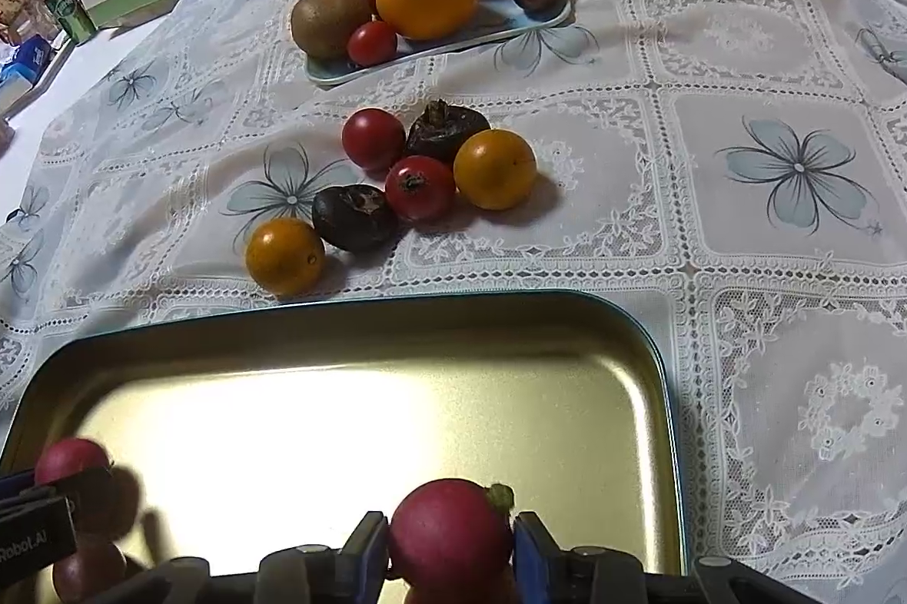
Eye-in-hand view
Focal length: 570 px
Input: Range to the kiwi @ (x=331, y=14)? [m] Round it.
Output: 0.33 m
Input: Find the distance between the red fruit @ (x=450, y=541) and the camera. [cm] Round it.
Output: 13 cm
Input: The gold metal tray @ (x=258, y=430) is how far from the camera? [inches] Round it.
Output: 10 in
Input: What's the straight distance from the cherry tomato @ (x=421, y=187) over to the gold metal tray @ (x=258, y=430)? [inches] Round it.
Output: 5 in
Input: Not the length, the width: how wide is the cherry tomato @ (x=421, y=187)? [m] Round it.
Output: 0.03 m
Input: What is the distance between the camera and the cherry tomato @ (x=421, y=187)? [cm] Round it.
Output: 25 cm
